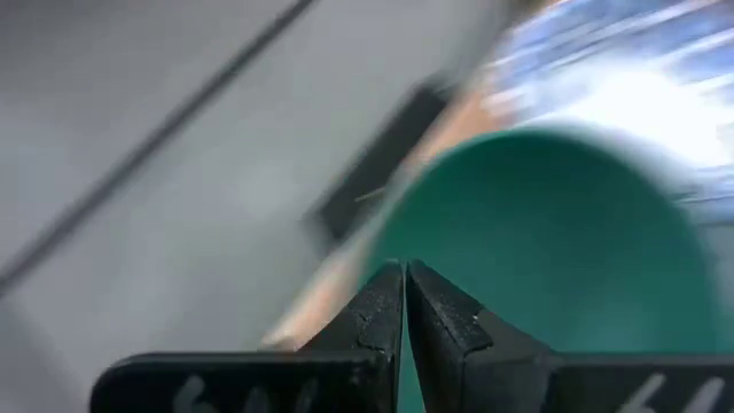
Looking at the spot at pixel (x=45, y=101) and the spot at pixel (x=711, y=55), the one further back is the spot at pixel (x=45, y=101).
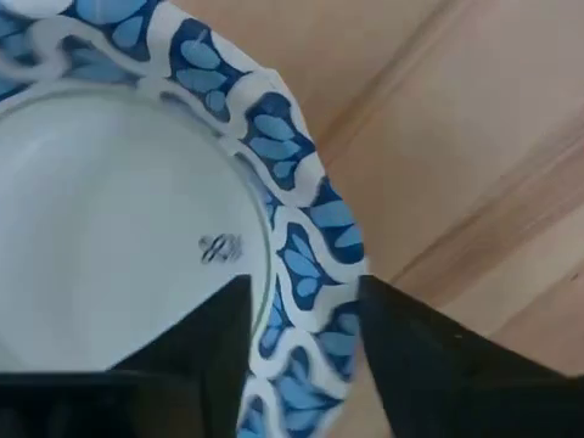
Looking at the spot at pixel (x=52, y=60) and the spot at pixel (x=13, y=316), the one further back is the spot at pixel (x=13, y=316).
